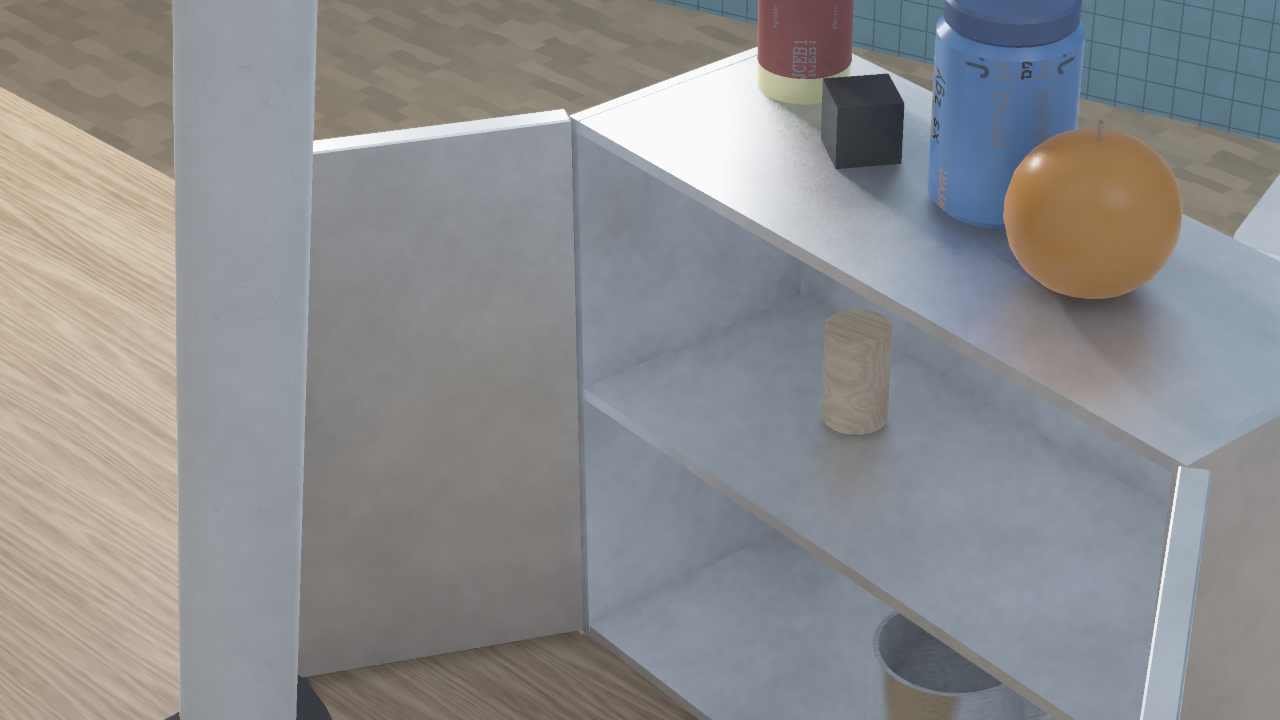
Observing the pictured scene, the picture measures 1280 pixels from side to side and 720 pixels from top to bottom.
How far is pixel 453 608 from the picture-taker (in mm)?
1550

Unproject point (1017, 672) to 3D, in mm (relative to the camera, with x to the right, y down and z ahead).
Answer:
(182, 150, 1273)

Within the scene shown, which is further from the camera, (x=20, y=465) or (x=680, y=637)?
(x=20, y=465)

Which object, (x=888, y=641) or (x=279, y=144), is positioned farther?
(x=888, y=641)

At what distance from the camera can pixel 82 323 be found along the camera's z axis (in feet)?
6.228

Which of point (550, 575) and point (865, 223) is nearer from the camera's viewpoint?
point (865, 223)

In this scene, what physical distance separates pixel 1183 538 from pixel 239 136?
415 mm

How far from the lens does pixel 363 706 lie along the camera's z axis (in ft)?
5.028

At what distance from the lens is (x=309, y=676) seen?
154.9cm

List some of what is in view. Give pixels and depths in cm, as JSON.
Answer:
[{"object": "cylinder", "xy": [856, 371], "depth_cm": 142.4}]

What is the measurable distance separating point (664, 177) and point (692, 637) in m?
0.336

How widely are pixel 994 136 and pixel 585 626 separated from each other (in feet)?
1.513

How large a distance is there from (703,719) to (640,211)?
295 millimetres

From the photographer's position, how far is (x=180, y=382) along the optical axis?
3.765 feet

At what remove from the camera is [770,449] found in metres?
1.437

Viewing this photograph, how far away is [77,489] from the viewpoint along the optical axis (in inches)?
67.77

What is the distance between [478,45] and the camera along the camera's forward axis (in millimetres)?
4148

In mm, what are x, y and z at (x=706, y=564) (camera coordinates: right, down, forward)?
(41, 126, 1627)
